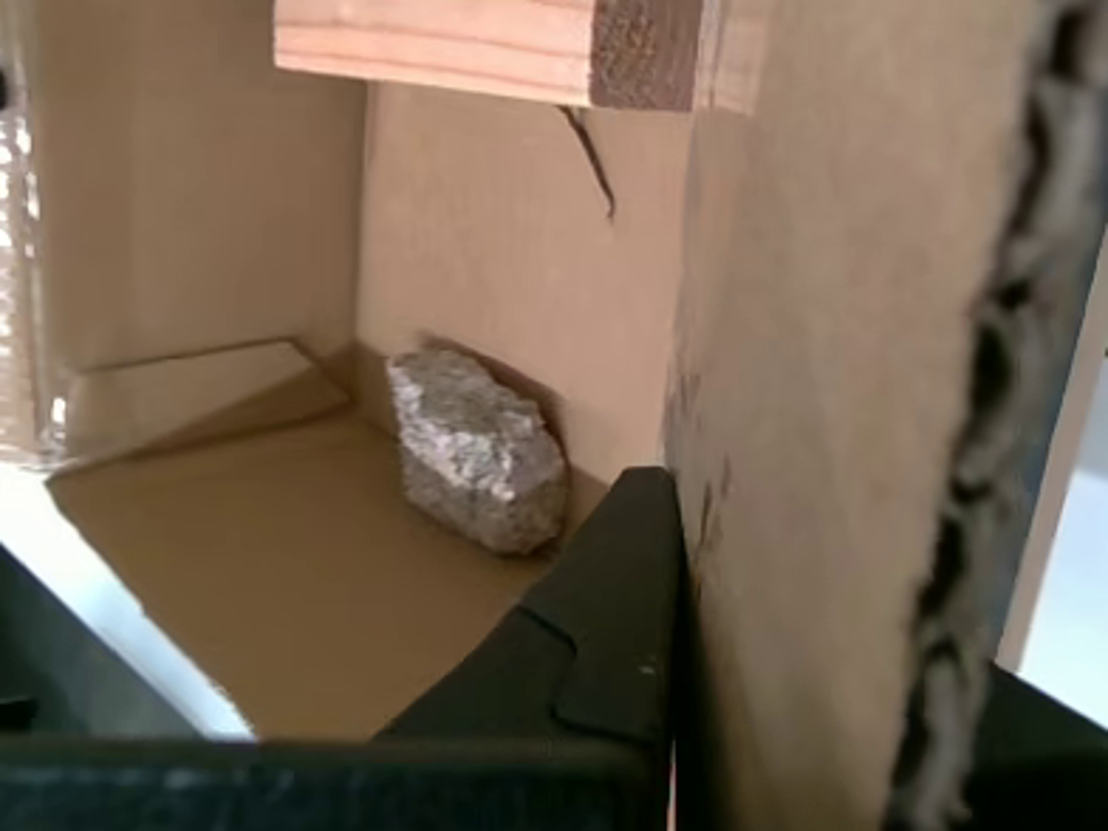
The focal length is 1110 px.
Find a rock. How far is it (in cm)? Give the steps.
Pixel: (481, 453)
Edge pixels: (468, 358), (495, 551)
Size in pixels = √((495 - 468)² + (551 - 358)²) = 195 px
True size ≈ 5.3 cm
Depth = focal length · true size / size in pixels = 1110 · 5.3 / 195 = 30.2 cm
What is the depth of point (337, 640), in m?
0.260
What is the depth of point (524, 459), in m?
0.285
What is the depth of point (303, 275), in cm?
34.2
